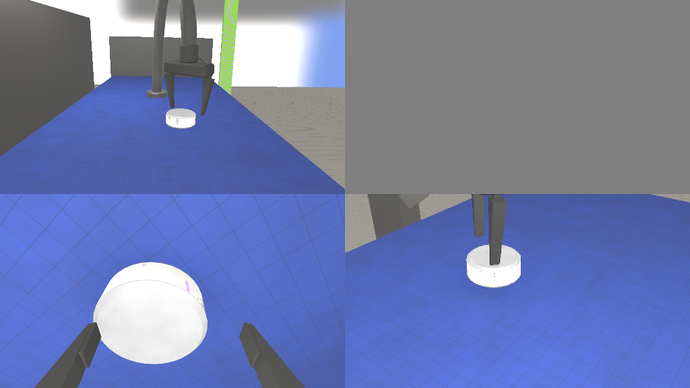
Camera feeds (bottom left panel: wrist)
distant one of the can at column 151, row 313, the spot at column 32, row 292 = spot at column 32, row 292
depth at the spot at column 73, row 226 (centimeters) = 12.4
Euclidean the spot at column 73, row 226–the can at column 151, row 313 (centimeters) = 8.1
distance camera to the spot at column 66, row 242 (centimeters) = 13.0
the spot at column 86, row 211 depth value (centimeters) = 11.9
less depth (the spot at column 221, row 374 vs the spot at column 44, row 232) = spot at column 44, row 232
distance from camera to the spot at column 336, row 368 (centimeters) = 21.7
